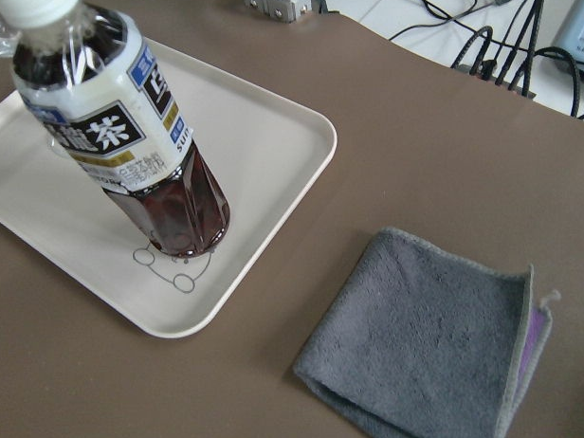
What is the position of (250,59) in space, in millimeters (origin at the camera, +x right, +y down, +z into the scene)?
(-41, -157, 432)

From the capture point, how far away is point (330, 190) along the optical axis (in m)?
0.352

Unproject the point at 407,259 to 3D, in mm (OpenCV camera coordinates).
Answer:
(81, 28, 306)

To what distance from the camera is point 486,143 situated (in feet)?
1.171

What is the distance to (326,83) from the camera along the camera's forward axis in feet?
1.332

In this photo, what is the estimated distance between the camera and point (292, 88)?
1.338 ft

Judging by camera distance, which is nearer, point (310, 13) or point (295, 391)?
point (295, 391)

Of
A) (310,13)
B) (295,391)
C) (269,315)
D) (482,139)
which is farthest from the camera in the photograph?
(310,13)

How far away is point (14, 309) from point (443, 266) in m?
0.316

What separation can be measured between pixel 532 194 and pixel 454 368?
15.1 centimetres

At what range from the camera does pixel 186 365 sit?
0.976 ft

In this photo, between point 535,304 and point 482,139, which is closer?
point 535,304

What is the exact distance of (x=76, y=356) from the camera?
30.8 cm

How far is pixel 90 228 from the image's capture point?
357 mm

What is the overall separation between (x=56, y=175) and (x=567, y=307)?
1.356 ft

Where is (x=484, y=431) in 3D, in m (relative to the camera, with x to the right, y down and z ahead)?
(0.111, 0.123, 0.251)

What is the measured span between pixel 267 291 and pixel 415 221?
0.403 ft

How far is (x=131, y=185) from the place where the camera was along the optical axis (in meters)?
0.240

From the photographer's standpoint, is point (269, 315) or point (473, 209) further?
point (473, 209)

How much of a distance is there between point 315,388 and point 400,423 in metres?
0.055

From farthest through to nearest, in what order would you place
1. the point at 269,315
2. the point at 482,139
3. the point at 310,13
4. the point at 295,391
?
the point at 310,13 > the point at 482,139 > the point at 269,315 > the point at 295,391

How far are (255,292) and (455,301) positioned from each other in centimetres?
13.8

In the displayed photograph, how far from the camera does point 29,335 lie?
0.320 meters
